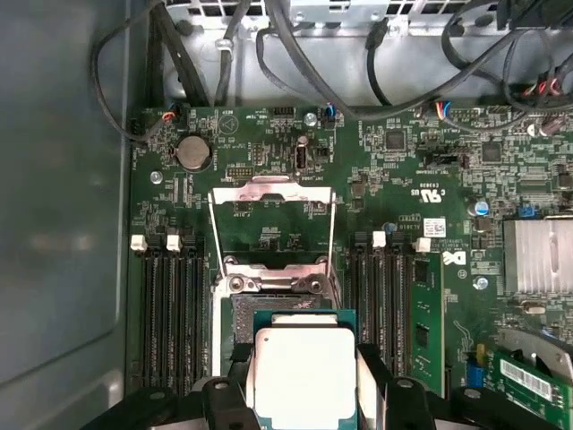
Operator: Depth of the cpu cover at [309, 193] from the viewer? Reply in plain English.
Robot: The camera depth at the cpu cover at [309, 193] is 21.4 cm.
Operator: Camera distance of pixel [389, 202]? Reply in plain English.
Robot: The image puts pixel [389, 202] at a depth of 21.4 cm.
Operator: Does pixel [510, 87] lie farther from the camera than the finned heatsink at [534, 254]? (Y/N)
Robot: Y.
